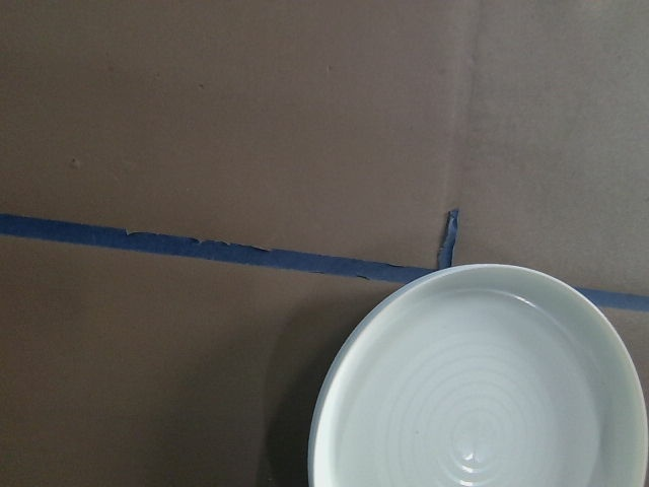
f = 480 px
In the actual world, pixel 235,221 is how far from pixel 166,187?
About 3.6 cm.
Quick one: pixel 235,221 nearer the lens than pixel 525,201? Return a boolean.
True
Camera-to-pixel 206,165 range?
About 23.4 cm.
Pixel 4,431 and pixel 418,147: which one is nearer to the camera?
Pixel 4,431.
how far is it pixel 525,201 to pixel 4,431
About 28.7 cm.
